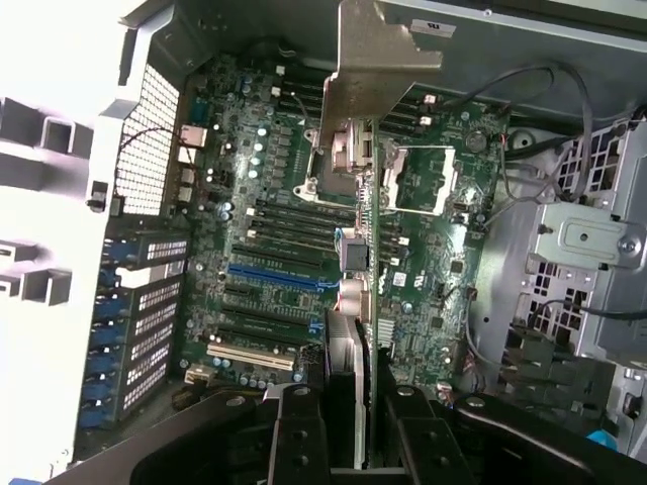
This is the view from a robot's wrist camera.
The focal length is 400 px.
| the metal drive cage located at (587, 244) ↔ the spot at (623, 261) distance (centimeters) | 3.3 |
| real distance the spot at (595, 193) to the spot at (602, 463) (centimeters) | 32.2 |
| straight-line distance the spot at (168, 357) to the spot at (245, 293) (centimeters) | 9.9 |
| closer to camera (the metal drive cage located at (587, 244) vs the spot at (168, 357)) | metal drive cage located at (587, 244) |
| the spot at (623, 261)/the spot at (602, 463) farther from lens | spot at (623, 261) |
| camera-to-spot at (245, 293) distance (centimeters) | 39.0 |
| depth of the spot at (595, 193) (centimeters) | 33.2 |
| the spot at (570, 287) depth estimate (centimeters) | 34.2 |
